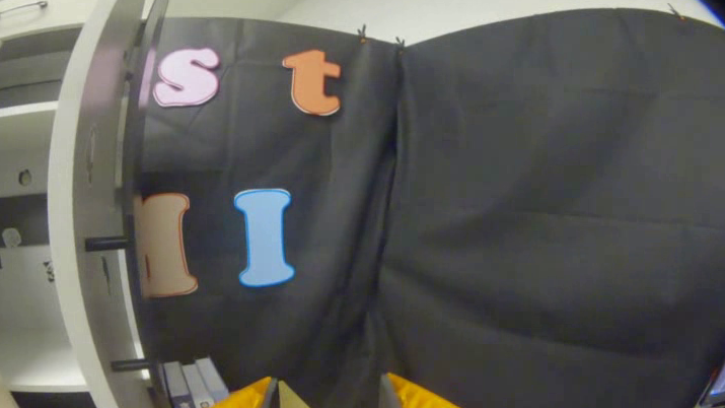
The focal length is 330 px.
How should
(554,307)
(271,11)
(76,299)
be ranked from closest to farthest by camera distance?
(76,299)
(554,307)
(271,11)

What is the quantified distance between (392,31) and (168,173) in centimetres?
111.0

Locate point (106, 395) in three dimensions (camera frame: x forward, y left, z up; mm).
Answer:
(125, 164, -136)

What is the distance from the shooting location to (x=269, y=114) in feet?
3.11

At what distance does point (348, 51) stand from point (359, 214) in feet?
2.28

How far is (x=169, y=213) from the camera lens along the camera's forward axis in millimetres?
788

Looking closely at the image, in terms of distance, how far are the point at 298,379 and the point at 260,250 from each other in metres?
0.56

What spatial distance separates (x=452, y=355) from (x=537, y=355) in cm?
28.1

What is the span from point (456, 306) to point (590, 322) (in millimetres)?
408

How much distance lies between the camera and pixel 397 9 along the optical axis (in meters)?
1.36

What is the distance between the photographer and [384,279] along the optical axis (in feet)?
3.64

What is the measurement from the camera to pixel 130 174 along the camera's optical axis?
1.119 ft

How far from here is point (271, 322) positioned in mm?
931

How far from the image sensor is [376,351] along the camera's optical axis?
115.2 cm

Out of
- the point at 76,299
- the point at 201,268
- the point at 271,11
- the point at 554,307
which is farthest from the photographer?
the point at 271,11

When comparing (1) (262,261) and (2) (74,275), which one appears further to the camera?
(1) (262,261)

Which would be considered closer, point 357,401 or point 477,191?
point 477,191

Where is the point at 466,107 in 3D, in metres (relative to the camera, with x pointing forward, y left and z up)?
(0.940, -0.328, 0.347)

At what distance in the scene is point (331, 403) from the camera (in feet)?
3.59

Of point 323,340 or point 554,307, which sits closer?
point 554,307

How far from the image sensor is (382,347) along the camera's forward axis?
3.751ft

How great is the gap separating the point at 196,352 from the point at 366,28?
1.48 metres

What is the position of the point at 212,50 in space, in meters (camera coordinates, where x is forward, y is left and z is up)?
(0.860, 0.452, 0.583)
